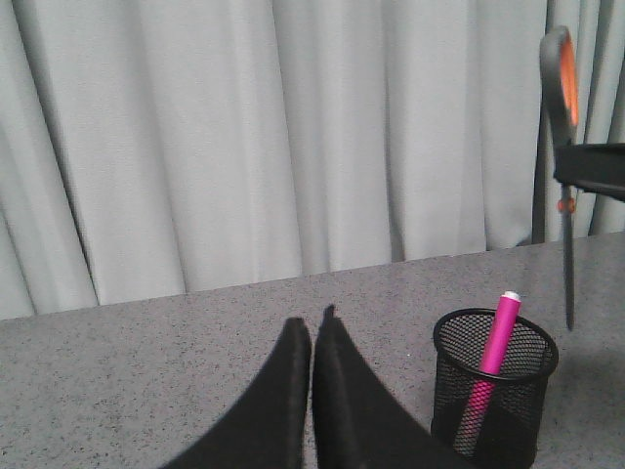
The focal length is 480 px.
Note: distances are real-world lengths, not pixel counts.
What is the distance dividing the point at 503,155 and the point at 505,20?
189 millimetres

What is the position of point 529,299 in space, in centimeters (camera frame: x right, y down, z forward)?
(26.9, 10.5, 60.3)

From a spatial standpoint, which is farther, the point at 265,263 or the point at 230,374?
the point at 265,263

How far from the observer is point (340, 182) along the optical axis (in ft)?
2.063

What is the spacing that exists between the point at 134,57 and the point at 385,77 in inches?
11.99

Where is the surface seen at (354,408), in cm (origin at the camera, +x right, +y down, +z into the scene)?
(0.6, 3.0, 7.5)

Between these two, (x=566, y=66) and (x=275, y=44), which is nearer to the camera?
(x=566, y=66)

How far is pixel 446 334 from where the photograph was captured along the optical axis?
15.44 inches

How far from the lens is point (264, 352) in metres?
0.517

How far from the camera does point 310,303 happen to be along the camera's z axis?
60.4 centimetres

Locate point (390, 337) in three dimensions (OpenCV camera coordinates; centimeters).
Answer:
(8.5, 13.6, 53.5)

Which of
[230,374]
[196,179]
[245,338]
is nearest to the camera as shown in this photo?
[230,374]

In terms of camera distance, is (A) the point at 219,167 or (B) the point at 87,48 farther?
(A) the point at 219,167

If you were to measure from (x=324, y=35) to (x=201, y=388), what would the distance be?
1.344 ft

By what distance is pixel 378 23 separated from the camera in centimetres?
58.7

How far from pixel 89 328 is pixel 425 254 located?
45.8 cm

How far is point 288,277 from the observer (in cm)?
66.6

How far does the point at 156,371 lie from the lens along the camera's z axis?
0.492 m

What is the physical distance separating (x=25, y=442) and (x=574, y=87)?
0.505 meters

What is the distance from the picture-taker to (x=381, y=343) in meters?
0.527

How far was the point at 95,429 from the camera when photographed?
0.424 m

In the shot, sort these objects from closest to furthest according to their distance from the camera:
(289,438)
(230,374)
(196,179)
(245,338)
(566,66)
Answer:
(289,438)
(566,66)
(230,374)
(245,338)
(196,179)

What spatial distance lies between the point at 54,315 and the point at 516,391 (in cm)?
52.3
